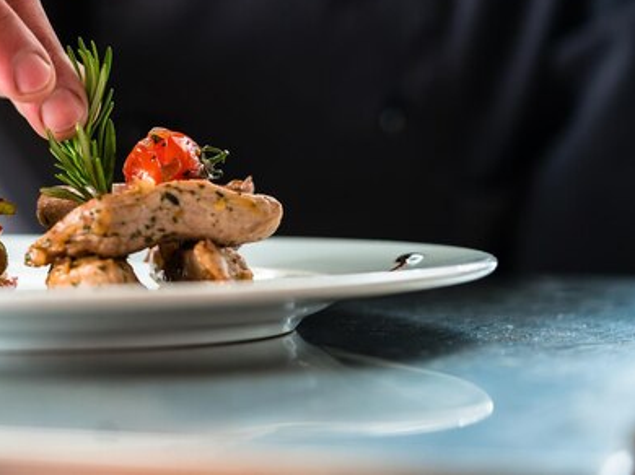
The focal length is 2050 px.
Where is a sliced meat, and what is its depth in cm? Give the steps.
Position in the image: (158, 220)
Edges: (31, 246), (279, 204)
Size in the image = √((279 - 31)² + (246 - 204)²) = 252 px
True size ≈ 7.9 cm
Distance from the camera = focal length × true size / size in the image = 2050 × 7.9 / 252 = 64.3 cm
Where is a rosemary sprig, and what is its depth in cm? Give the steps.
Position in the image: (90, 135)
Edges: (80, 202), (96, 46)
Size in the image = √((96 - 80)² + (202 - 46)²) = 157 px
True size ≈ 5.7 cm
Distance from the camera = focal length × true size / size in the image = 2050 × 5.7 / 157 = 74.4 cm
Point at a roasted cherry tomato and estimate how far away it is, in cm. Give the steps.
Position in the image: (163, 158)
Edges: (122, 165), (199, 155)
Size in the image = √((199 - 122)² + (165 - 155)²) = 78 px
True size ≈ 2.8 cm
Distance from the camera = focal length × true size / size in the image = 2050 × 2.8 / 78 = 73.6 cm
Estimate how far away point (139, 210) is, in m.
0.64
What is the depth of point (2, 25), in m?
0.73
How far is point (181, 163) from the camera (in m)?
0.74
